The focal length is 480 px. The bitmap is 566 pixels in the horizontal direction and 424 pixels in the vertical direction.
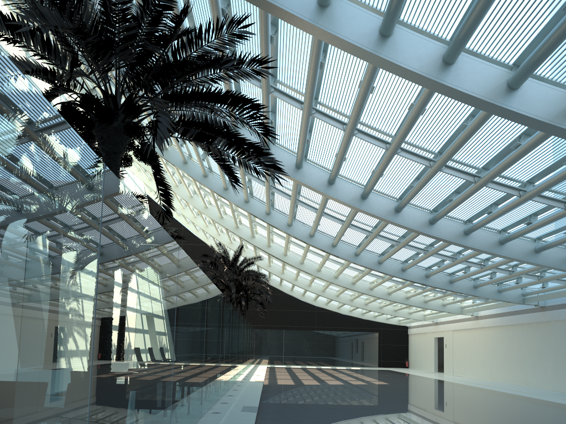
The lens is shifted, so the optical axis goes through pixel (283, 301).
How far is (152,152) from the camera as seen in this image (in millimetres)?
7494

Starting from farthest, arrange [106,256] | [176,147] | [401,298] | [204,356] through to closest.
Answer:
1. [401,298]
2. [176,147]
3. [204,356]
4. [106,256]

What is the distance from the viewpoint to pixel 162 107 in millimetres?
5921

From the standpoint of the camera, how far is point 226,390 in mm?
13823

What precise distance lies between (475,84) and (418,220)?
618cm

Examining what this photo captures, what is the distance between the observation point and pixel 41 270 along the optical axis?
2.59 m

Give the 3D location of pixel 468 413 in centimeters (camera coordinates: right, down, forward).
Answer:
(427, 257, 1106)

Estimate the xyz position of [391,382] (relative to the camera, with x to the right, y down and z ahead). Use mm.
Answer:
(4743, 3530, 21044)

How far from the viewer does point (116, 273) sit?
12.6ft

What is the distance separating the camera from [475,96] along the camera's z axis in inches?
261

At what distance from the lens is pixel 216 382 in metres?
11.3

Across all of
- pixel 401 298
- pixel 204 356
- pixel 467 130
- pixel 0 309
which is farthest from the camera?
pixel 401 298

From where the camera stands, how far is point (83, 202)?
3.14m

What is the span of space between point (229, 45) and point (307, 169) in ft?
21.0

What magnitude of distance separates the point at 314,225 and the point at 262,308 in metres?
17.9

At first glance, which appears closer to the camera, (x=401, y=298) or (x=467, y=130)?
(x=467, y=130)

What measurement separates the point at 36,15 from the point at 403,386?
1670cm

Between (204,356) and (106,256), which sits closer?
(106,256)

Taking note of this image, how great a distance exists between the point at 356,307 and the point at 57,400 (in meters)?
28.8

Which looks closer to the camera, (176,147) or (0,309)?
(0,309)

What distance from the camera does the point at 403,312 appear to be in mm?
30850

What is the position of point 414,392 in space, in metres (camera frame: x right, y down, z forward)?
(4.38, 3.05, 16.08)

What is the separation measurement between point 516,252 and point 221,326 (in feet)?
26.0
